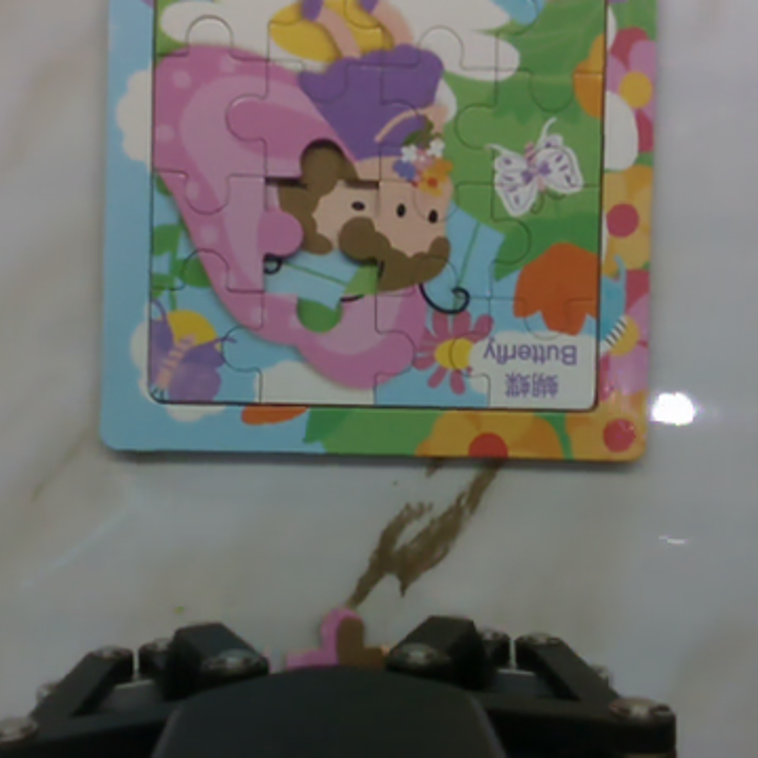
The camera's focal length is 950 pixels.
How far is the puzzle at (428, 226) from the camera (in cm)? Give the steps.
Physical size ≈ 14.6 cm
Opposite edges: (108, 219), (649, 231)
Size in pixels = √((649 − 108)² + (231 − 219)²) = 541 px
Depth = focal length × physical size ÷ size in pixels = 950 × 14.6 ÷ 541 = 25.6 cm
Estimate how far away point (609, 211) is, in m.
0.259
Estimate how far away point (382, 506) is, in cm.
26.1
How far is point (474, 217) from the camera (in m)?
0.258
